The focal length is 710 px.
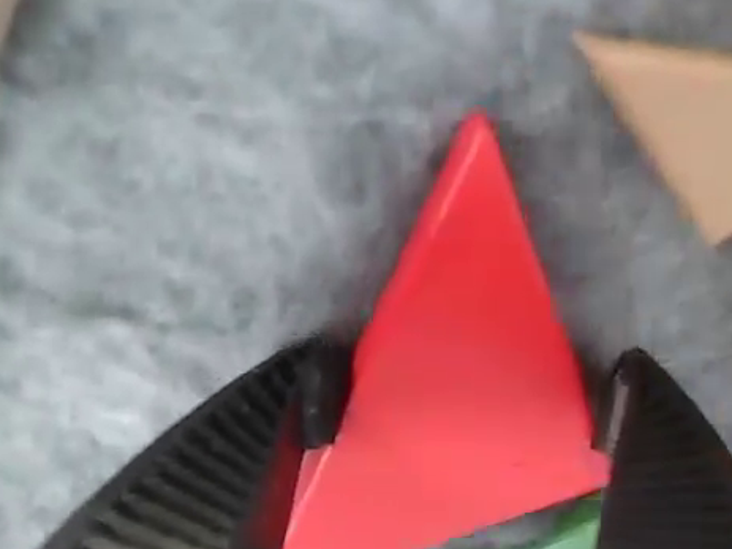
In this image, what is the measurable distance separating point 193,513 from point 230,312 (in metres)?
0.036

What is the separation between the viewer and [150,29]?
0.309 feet

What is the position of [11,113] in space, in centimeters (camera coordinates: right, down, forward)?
(-5.0, -2.3, 10.1)

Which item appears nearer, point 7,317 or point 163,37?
point 163,37

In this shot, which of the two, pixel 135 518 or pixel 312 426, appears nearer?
pixel 135 518

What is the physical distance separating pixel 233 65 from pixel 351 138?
0.019 metres

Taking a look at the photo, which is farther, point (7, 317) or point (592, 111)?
point (7, 317)

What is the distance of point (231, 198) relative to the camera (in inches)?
4.16

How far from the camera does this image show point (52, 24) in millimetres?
95

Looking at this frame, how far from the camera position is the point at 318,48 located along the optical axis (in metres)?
0.094

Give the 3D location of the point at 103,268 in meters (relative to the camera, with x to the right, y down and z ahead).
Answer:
(-0.041, -0.001, 0.113)

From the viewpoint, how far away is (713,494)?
8.8 centimetres

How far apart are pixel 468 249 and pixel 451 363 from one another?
20mm

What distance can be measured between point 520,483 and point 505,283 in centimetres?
3.9

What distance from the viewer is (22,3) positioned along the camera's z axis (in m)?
0.094

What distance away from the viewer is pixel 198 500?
0.292 ft

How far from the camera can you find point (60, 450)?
0.131m

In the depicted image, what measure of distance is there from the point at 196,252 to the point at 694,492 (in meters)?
0.076

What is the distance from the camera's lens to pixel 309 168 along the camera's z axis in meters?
0.102

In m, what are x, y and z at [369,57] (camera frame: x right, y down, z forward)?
(0.000, -0.029, 0.093)
